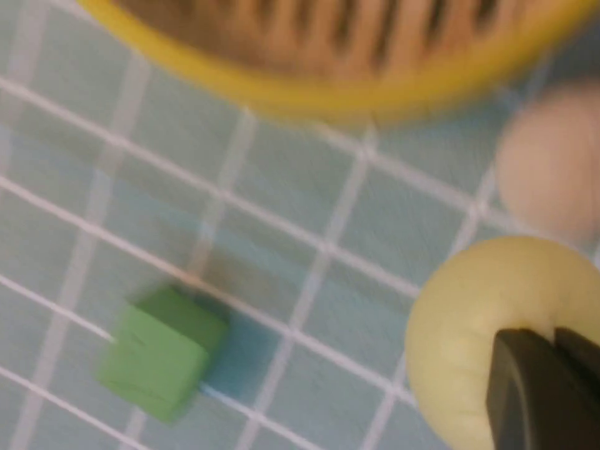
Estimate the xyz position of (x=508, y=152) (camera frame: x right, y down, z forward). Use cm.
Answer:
(7.0, -2.4, 19.0)

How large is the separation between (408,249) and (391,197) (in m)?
0.022

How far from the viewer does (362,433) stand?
243 mm

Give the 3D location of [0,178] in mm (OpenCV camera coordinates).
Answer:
(-131, -20, 254)

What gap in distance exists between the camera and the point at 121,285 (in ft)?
0.828

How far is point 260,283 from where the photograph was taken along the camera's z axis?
0.793 ft

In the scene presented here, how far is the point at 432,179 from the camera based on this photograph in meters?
0.224

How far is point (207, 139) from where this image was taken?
0.771ft

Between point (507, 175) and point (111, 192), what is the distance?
0.527 feet

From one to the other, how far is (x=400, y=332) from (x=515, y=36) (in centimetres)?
12.8

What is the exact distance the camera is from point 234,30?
0.656ft

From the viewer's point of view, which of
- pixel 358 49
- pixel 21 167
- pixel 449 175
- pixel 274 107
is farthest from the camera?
pixel 21 167

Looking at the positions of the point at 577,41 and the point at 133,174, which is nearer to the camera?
the point at 577,41

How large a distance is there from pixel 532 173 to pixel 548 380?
118mm

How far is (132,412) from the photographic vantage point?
26.0 cm

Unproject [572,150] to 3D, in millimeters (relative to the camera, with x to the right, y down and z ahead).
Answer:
(85, -23, 177)

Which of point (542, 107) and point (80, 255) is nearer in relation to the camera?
point (542, 107)

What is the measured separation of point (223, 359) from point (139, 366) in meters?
0.041

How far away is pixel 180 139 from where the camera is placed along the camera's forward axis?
237 mm

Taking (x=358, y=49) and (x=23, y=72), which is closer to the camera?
(x=358, y=49)

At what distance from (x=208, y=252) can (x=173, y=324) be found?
37mm

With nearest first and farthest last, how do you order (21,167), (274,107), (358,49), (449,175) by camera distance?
(274,107), (358,49), (449,175), (21,167)

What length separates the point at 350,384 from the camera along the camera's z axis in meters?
0.241
